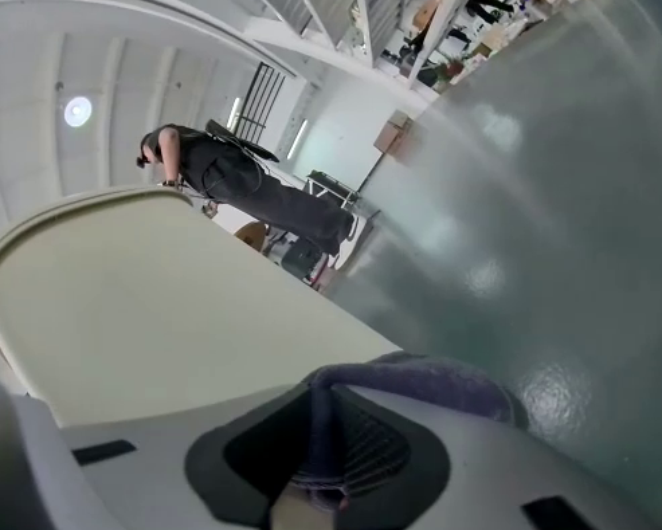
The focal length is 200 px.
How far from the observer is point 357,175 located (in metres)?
5.485

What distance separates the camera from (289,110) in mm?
4043

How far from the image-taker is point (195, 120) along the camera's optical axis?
4.868m

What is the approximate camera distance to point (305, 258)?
232.1cm

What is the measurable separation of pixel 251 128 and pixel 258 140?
1.387 feet

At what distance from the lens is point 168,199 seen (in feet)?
0.642

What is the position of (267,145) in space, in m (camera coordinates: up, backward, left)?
(2.995, -4.548, 1.519)

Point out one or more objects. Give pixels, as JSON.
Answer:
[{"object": "purple cloth", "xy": [424, 384]}]

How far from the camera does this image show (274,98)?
3.984m

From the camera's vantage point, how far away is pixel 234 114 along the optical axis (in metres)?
5.768

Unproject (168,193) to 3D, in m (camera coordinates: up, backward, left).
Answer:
(0.092, -0.201, 0.197)

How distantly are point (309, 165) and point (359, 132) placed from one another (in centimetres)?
164.5

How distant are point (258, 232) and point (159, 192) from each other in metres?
1.660

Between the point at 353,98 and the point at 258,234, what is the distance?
194.62 inches

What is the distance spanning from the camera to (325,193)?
2.568 meters
